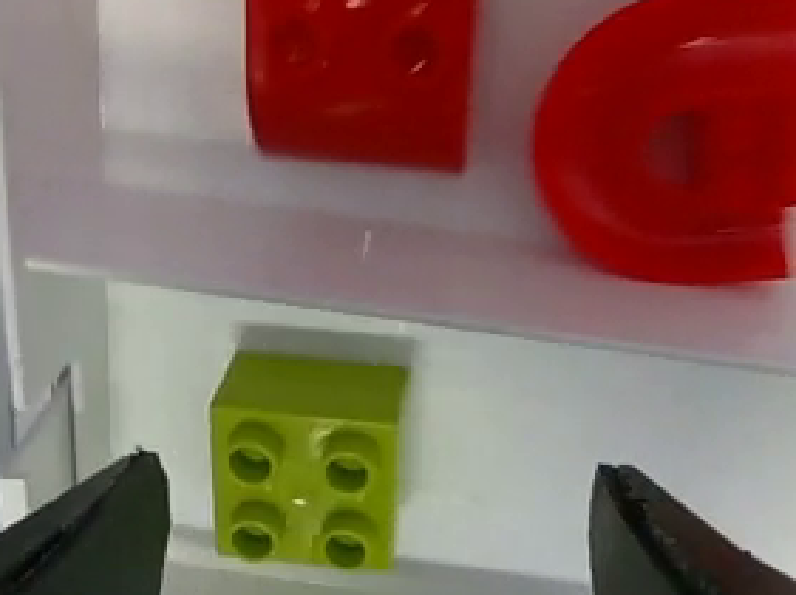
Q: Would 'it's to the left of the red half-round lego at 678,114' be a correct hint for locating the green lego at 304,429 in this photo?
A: yes
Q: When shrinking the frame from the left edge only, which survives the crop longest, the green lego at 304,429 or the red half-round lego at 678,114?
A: the red half-round lego
